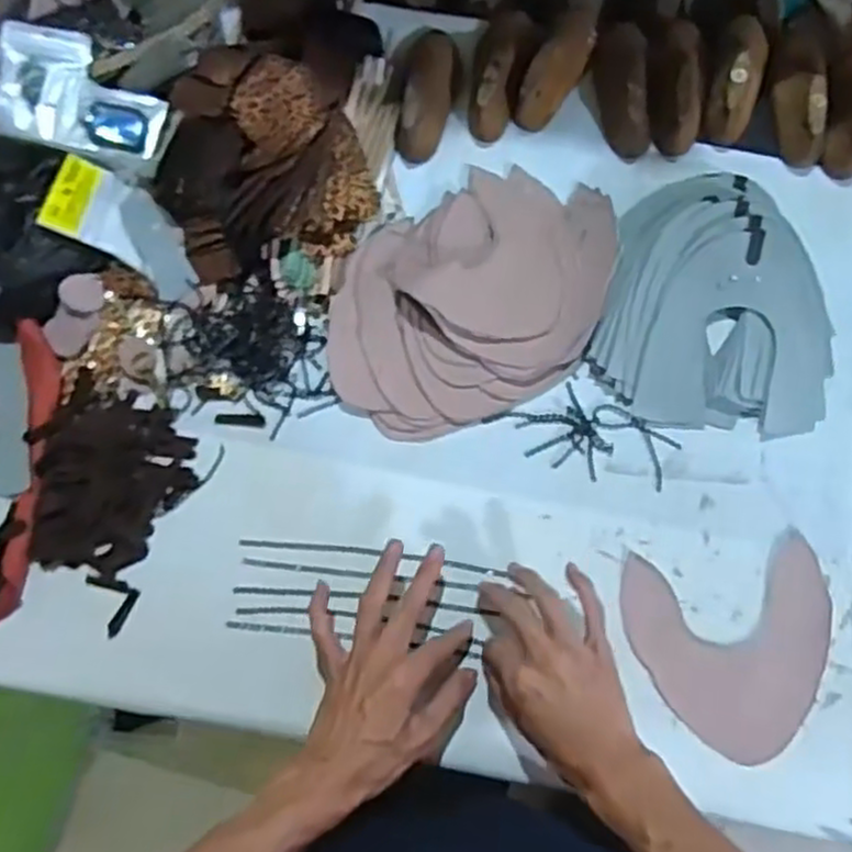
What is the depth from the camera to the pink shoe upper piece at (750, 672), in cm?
63.5
